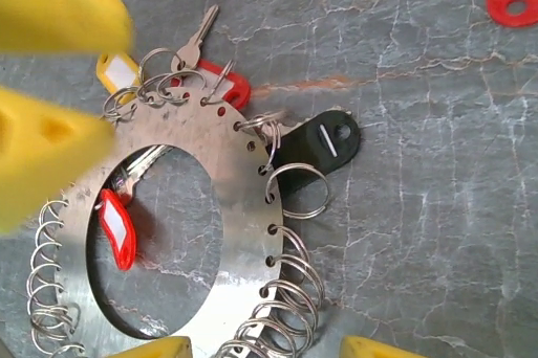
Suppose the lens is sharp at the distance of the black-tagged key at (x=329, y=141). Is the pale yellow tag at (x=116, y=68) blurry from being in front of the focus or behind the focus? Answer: behind the focus
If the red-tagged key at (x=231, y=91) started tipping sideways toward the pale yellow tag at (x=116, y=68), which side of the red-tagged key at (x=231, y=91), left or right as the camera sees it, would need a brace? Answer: left
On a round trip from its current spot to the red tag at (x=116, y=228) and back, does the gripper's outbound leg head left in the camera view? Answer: yes
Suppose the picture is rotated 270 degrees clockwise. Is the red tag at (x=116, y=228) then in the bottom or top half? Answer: bottom
